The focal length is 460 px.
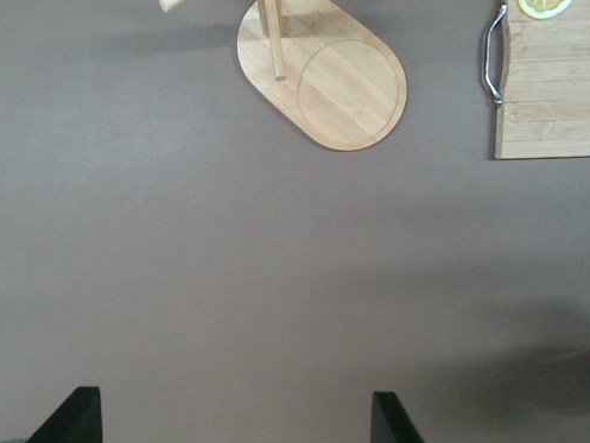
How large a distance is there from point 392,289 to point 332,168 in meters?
0.174

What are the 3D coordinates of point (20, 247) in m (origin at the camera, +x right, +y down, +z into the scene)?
(-0.358, 0.034, 0.575)

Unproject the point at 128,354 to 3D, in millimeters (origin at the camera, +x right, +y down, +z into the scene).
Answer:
(-223, 179, 597)

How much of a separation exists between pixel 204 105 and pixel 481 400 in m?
0.530

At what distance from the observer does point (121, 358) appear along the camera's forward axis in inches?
23.52

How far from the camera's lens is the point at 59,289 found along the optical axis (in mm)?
583

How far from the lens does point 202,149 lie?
0.570m

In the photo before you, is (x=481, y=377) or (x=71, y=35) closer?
(x=71, y=35)

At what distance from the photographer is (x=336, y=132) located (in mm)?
567

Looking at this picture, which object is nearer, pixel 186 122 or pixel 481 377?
pixel 186 122

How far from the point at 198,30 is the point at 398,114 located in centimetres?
25.9

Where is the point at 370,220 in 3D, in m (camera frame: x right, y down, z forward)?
(0.095, -0.001, 0.588)

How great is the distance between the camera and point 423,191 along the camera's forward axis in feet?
1.922

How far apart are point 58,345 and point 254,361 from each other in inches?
10.45

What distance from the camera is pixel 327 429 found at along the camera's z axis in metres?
0.619

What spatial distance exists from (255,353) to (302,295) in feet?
0.330

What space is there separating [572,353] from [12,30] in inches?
32.28

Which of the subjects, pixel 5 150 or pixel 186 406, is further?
pixel 186 406

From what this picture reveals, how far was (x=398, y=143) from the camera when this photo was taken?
1.894ft

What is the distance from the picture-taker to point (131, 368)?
1.968ft

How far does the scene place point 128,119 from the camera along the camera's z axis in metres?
0.562
